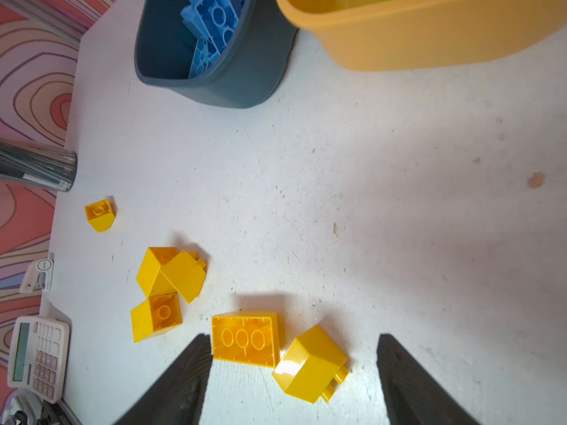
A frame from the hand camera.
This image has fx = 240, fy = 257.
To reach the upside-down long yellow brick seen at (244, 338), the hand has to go left.
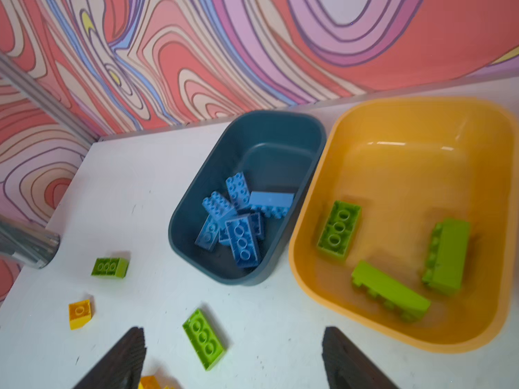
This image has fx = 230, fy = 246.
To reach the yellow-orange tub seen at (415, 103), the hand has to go right.
